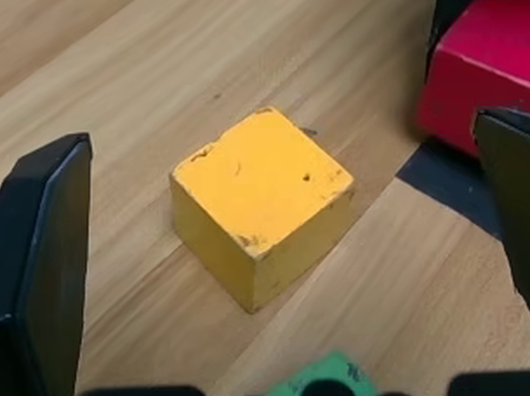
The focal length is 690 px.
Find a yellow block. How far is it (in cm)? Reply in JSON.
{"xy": [259, 198], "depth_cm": 19.5}
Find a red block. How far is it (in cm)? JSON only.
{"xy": [518, 51], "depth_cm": 21.5}
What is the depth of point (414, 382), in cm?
19.9
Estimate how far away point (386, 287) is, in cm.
21.8
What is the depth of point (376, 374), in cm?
20.1
